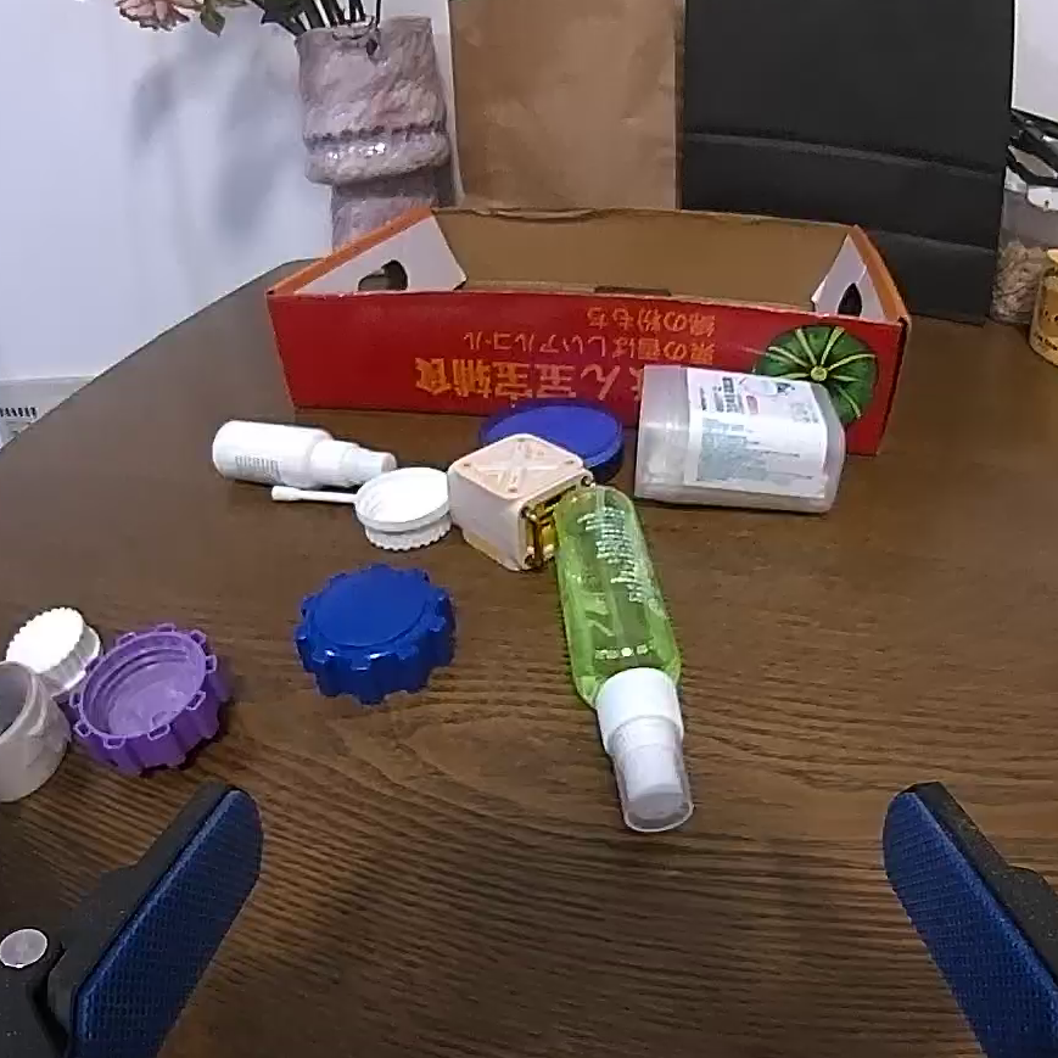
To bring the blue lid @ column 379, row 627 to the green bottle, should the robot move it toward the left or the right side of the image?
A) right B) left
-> A
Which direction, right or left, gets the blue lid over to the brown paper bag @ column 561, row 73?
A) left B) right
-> B
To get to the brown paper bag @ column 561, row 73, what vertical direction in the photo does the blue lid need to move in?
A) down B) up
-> B
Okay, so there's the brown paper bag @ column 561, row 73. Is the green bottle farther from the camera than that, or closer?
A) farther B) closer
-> B
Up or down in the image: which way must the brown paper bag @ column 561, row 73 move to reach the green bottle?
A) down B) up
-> A
